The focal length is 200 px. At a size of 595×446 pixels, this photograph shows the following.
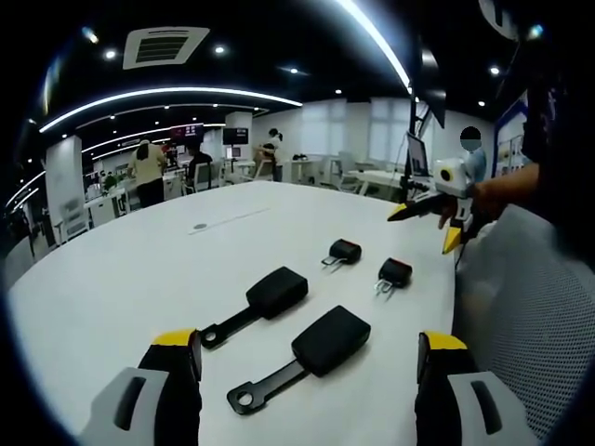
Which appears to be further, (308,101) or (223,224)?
(308,101)

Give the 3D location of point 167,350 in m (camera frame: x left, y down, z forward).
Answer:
(0.064, 0.052, 0.063)

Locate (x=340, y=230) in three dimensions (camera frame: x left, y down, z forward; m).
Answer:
(-0.086, -0.018, 0.501)

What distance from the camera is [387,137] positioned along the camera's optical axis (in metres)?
3.676

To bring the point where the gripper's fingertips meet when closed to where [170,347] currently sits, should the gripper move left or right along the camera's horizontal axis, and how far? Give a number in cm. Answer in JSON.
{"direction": "left", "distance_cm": 6.7}

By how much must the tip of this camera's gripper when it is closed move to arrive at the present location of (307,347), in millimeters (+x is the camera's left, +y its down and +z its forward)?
(3, 49, 58)

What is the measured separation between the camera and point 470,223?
0.261 meters

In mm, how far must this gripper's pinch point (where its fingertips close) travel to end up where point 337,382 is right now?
101

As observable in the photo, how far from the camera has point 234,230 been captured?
487 millimetres

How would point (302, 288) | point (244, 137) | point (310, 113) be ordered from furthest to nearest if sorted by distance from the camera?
point (310, 113), point (244, 137), point (302, 288)

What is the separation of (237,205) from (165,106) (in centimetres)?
558.9

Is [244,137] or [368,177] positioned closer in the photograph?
[368,177]

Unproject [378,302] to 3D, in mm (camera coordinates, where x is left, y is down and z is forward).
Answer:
(-106, 95, 267)

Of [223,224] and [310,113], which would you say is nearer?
[223,224]

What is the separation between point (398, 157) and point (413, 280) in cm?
378.6

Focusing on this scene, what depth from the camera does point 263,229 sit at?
49.5cm

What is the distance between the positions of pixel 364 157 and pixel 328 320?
4574 millimetres

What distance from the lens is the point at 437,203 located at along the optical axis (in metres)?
0.317

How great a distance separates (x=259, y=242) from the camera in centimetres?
42.8

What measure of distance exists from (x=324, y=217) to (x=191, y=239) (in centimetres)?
37.8

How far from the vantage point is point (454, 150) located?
8.797ft

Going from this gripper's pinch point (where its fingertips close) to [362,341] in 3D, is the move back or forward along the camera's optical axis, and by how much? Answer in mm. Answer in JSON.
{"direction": "forward", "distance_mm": 70}

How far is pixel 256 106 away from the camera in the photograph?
4849 millimetres

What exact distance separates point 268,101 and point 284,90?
3.395ft

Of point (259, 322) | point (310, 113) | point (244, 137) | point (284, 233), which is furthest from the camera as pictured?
point (310, 113)

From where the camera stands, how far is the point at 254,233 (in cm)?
47.5

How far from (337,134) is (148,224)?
4816mm
